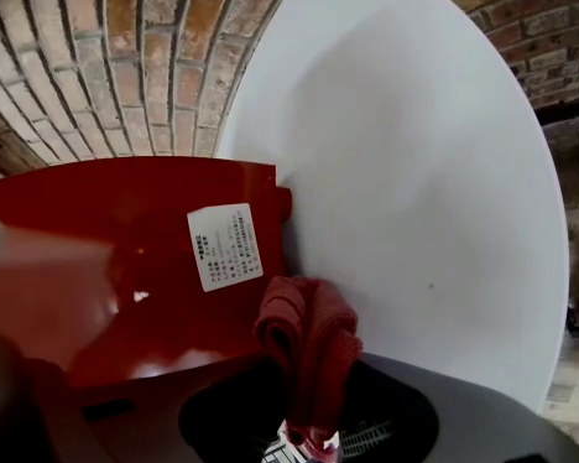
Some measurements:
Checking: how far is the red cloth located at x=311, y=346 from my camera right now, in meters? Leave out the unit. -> 0.084
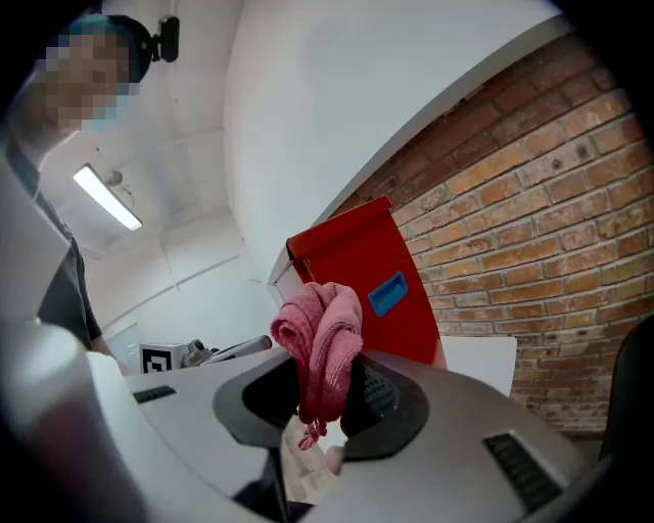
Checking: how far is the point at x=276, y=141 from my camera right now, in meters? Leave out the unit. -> 0.616
